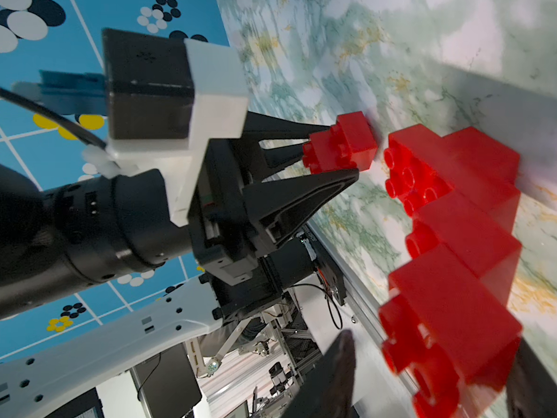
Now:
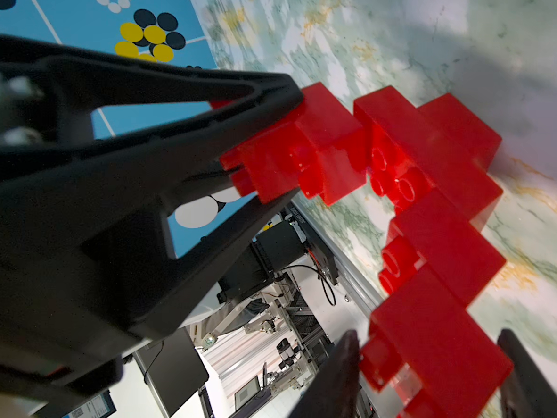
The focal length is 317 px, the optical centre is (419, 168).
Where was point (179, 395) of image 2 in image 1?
[170, 415]
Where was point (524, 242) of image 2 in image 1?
[545, 266]
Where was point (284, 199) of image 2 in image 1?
moved
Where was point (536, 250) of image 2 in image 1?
out of view
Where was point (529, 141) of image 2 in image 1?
[555, 171]
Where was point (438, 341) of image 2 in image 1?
moved
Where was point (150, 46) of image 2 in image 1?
hidden
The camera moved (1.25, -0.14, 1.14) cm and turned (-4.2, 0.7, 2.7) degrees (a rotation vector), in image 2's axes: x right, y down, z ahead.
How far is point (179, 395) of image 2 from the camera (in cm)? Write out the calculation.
Same point in image 1: (170, 415)
Lens distortion: small, but non-square pixels can throw off triangulation
Depth ≈ 89.2 cm
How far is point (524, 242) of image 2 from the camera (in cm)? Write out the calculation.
Same point in image 1: (545, 266)
Lens distortion: small, but non-square pixels can throw off triangulation
Depth ≈ 13.6 cm
